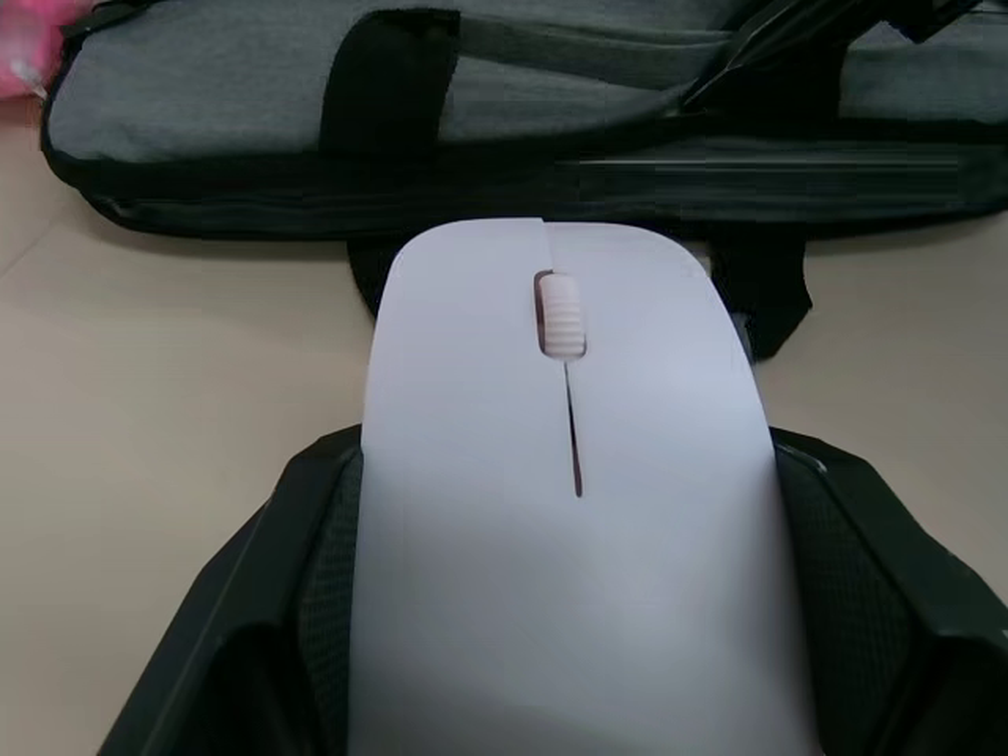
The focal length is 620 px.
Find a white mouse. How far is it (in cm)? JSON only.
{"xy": [575, 581], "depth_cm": 7.0}
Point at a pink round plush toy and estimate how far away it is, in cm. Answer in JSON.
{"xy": [37, 63], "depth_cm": 23.3}
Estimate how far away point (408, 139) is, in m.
0.190
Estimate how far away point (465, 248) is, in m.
0.101
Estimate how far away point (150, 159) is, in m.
0.194
